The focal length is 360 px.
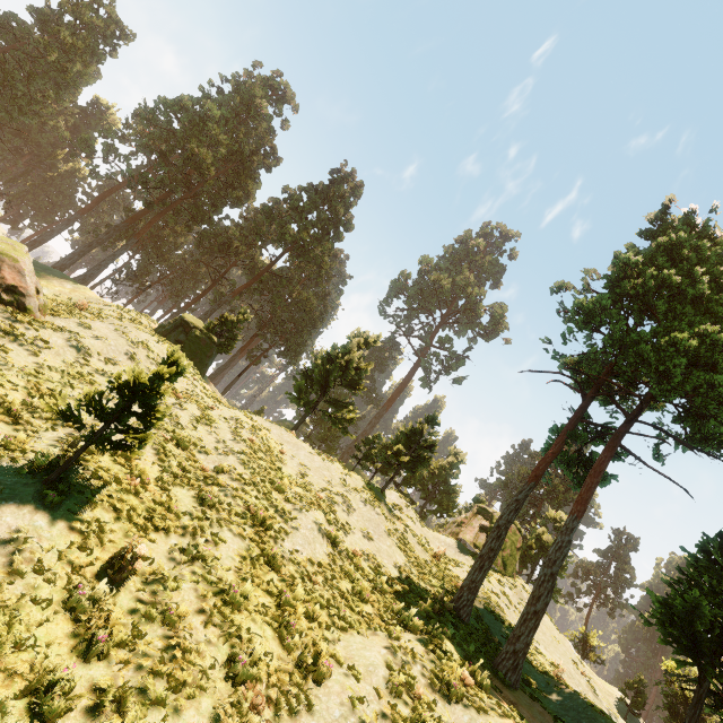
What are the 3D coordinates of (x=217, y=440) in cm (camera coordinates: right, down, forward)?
(-604, 329, 1515)

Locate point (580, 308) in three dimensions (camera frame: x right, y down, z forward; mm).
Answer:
(10072, -2420, 16656)

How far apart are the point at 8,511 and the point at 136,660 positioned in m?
3.51

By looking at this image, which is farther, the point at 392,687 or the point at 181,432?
the point at 181,432

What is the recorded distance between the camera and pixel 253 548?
32.1ft

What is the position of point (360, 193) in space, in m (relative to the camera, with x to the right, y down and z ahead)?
(-0.07, -21.98, 47.38)

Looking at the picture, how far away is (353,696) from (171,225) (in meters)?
60.4

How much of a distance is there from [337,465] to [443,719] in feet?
44.1

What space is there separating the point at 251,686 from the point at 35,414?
31.5 feet

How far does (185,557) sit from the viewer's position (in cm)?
809

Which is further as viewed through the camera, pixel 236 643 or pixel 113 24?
pixel 113 24

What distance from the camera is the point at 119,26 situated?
160 ft

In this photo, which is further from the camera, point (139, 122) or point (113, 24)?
point (139, 122)

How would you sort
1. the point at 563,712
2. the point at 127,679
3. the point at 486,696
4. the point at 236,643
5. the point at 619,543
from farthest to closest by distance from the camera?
the point at 619,543 > the point at 563,712 > the point at 486,696 > the point at 236,643 > the point at 127,679

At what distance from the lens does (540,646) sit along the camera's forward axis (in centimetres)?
1920

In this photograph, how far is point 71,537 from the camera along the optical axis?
6828 mm

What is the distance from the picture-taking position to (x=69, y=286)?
109ft

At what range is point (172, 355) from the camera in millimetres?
8477

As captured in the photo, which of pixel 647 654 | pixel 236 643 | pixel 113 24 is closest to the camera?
pixel 236 643

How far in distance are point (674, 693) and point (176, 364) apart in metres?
40.7

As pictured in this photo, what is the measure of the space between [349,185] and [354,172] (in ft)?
8.16

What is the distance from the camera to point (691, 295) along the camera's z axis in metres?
15.6

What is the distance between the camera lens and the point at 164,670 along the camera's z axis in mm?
5613
